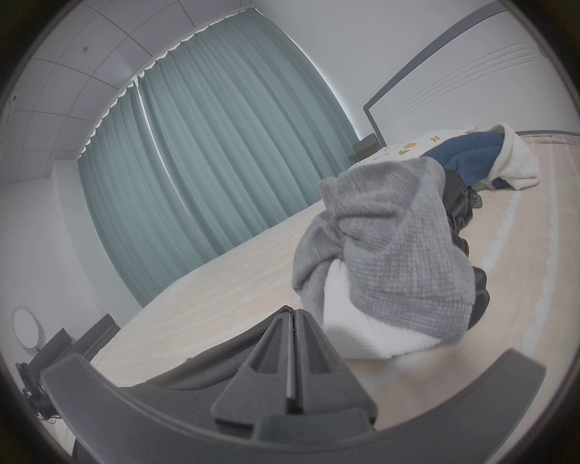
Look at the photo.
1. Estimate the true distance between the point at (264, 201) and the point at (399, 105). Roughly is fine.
About 117 cm
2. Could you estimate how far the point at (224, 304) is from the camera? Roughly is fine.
About 33 cm
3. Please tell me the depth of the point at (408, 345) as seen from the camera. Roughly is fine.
About 7 cm
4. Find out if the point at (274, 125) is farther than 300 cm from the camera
No
